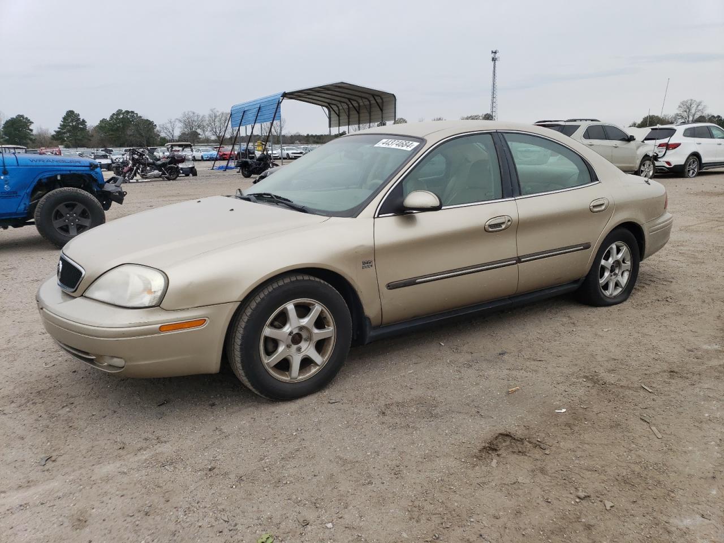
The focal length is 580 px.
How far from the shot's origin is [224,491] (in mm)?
2387

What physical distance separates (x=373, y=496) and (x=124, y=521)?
38.3 inches

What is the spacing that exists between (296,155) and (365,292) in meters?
45.6

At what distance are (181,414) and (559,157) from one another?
316 centimetres

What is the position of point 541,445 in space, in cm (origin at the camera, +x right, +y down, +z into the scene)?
(84, 81, 269)

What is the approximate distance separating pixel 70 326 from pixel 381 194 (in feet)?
5.91

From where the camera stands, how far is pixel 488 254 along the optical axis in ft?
12.2

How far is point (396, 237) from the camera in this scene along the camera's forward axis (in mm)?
3350

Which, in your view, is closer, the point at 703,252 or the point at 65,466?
the point at 65,466

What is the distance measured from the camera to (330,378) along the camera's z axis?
3252 millimetres

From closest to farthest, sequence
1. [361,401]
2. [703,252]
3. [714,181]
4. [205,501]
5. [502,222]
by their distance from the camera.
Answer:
[205,501]
[361,401]
[502,222]
[703,252]
[714,181]

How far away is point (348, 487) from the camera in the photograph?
2.41 meters

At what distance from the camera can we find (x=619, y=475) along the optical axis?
2457 millimetres

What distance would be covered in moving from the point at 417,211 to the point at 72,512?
224cm

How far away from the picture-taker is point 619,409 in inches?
119

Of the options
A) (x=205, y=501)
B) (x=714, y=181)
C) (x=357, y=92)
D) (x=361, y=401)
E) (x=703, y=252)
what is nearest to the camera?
(x=205, y=501)

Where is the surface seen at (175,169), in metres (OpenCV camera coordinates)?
(-7.57, -4.11, 23.31)

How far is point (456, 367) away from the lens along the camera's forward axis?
3.58 meters

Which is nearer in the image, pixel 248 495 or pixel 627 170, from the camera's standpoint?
pixel 248 495

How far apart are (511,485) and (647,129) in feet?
58.4

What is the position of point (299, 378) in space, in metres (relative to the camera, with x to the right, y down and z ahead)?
(-0.34, 0.58, 3.13)

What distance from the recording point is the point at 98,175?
8.09 m
